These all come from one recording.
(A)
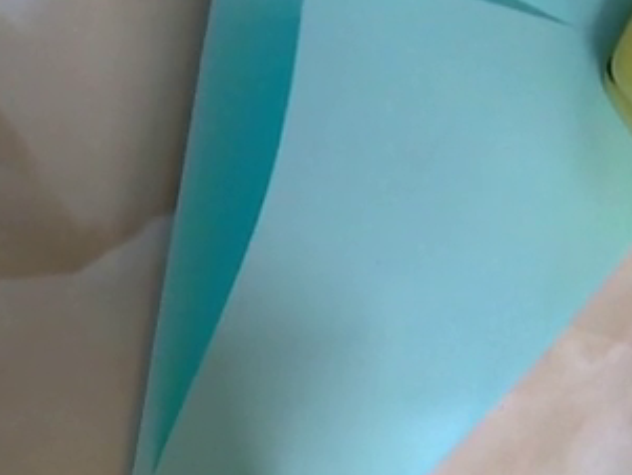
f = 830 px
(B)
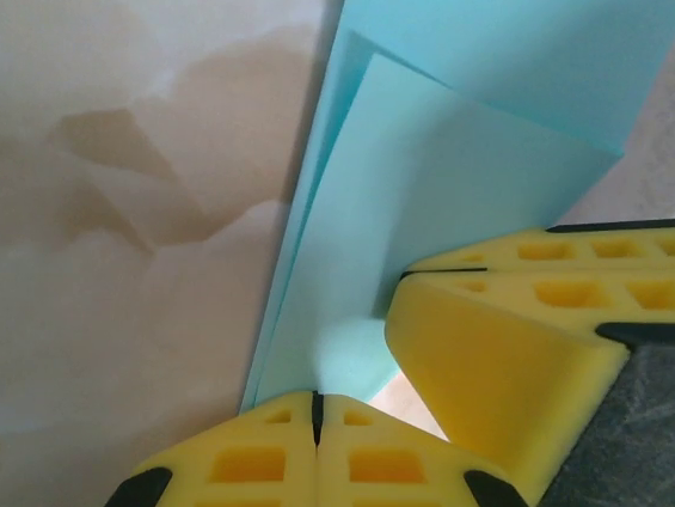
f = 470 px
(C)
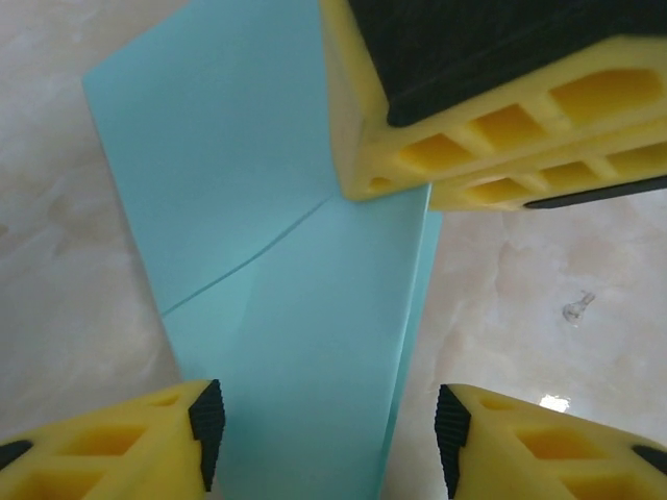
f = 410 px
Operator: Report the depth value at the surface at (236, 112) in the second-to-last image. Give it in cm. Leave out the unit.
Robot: 6.7
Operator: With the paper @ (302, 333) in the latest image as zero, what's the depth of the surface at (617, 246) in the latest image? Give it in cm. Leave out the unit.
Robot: 4.4
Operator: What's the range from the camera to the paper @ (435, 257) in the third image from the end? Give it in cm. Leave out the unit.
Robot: 9.4
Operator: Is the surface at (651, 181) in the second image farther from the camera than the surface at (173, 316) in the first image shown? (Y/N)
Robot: Y
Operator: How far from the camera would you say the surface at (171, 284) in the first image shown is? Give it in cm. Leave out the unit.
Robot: 7.7
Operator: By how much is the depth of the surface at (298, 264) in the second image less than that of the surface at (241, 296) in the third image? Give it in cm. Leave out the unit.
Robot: 3.1
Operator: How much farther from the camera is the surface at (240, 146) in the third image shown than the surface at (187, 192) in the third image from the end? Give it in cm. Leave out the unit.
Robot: 5.0
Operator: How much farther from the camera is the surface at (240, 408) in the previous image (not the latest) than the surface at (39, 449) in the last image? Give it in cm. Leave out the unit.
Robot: 2.3
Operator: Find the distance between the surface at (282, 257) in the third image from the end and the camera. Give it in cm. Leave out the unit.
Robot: 8.2
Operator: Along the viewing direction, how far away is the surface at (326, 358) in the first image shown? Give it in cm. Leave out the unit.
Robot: 8.9
